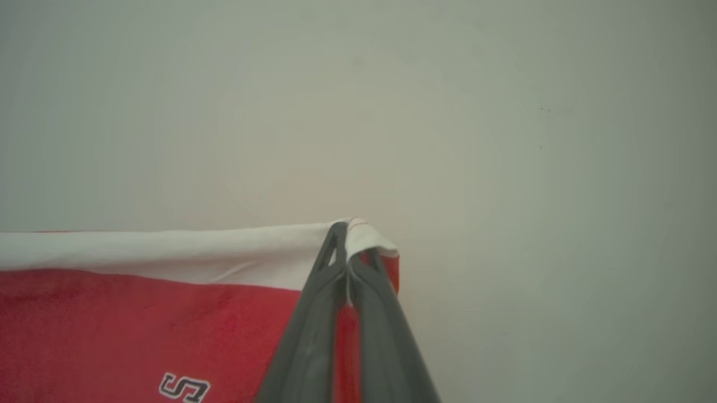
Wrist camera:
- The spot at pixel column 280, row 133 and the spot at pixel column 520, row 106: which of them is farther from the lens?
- the spot at pixel column 280, row 133
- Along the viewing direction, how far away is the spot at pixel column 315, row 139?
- 25.2 cm
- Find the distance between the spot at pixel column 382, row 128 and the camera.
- 24.1 cm
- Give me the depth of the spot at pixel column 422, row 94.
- 23.4 cm
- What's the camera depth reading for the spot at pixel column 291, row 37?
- 24.0 cm
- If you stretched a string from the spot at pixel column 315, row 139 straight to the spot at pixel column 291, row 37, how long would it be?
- 9.3 cm
